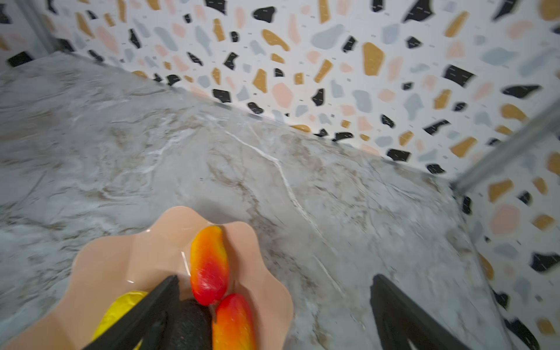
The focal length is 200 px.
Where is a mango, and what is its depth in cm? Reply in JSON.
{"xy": [208, 255], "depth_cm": 22.6}
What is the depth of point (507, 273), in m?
0.367
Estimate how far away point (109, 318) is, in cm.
18.2
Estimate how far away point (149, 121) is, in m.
0.449
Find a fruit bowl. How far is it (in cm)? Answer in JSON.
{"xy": [119, 264], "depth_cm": 23.5}
